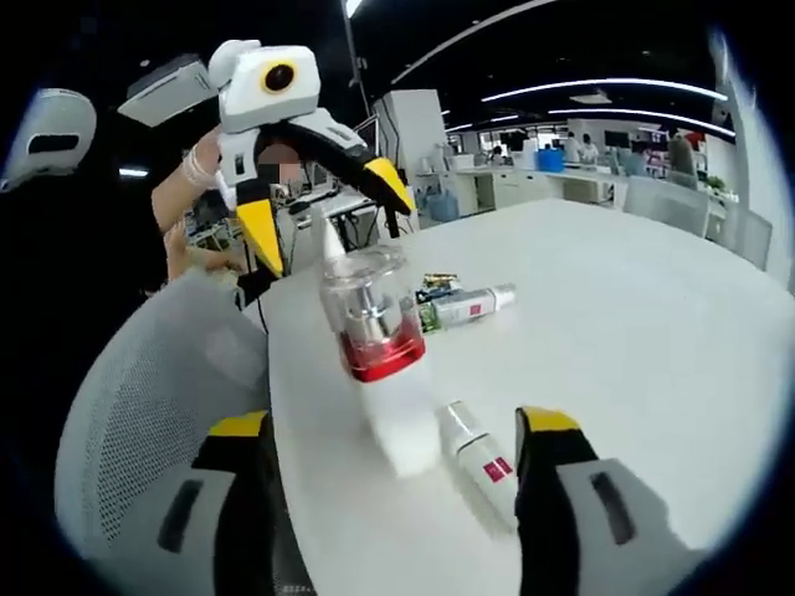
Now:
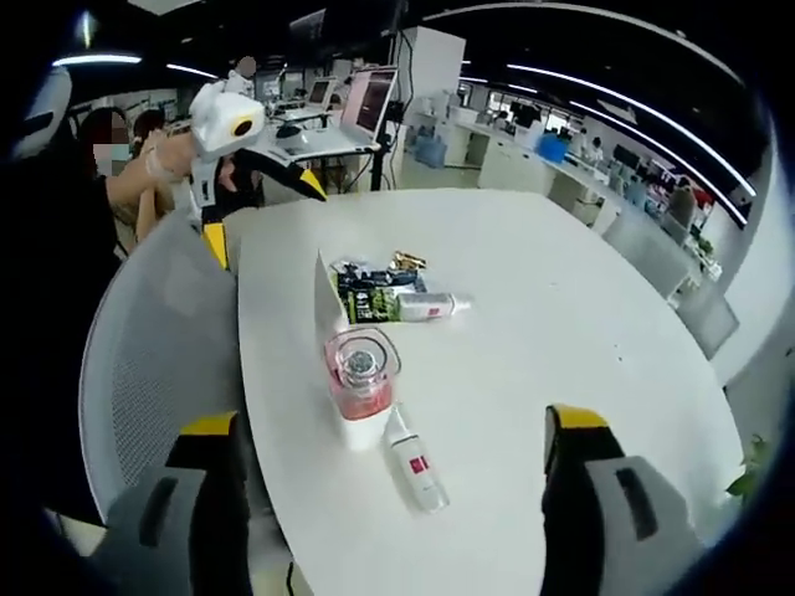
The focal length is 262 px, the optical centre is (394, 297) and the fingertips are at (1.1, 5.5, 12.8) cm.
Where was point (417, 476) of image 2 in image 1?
[496, 485]
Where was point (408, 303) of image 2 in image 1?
[444, 306]
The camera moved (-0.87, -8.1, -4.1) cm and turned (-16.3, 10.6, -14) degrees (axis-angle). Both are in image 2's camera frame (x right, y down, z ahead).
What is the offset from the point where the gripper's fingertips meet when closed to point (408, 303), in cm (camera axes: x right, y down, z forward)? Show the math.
Same point in image 1: (444, 306)
Lens distortion: small
With the camera's turn undone = (444, 306) rotated by (16.3, -10.6, 14) degrees = (401, 237)
Shift in y = 237 − 303 = -66 px
Pixels from centre = 237 − 297 = -60 px
Depth = (focal length × move down − pixels from centre × move ahead) ÷ shift = (262 × (-8.1) − (-60) × (-4.1)) ÷ (-66) = (-2122.2 − 246) ÷ (-66) = -2368.2 ÷ (-66) = 35.9 cm
Right of the camera = (x − centre x) × depth ÷ focal length = (408 − 394) × 35.9 ÷ 262 = 1.9 cm
Down from the camera = (y − centre y) × depth ÷ focal length = (303 − 297) × 35.9 ÷ 262 = 0.8 cm
Offset = (right, down, depth) − fingertips = (1.9, 0.8, 35.9) − (1.1, 5.5, 12.8) = (0.8, -4.7, 23.1) cm
Between the fingers? no
